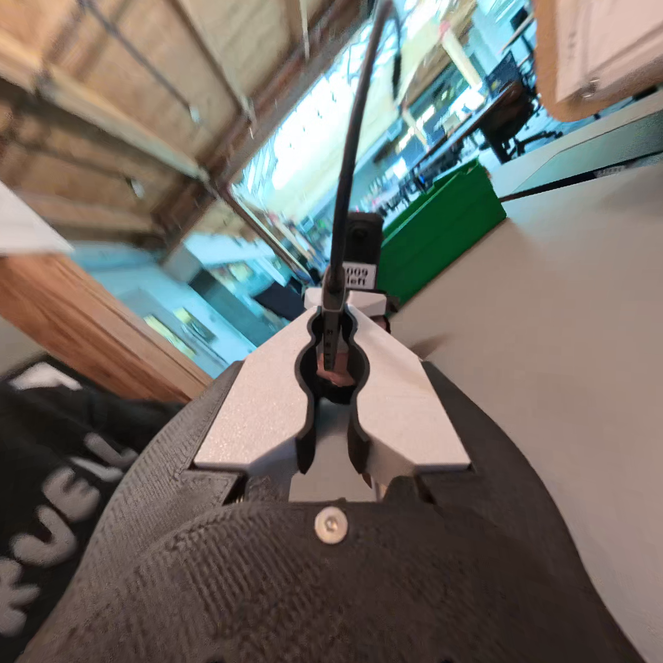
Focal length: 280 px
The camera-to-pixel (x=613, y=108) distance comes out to 8.1 ft.
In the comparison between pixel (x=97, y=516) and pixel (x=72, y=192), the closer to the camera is pixel (x=97, y=516).
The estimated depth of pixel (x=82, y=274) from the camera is 2.9 ft.
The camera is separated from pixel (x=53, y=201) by 10.4 ft.
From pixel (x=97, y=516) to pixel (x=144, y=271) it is 17.7 ft.
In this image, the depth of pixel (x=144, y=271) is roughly 15.3 ft.
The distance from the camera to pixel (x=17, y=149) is 8.3 ft.
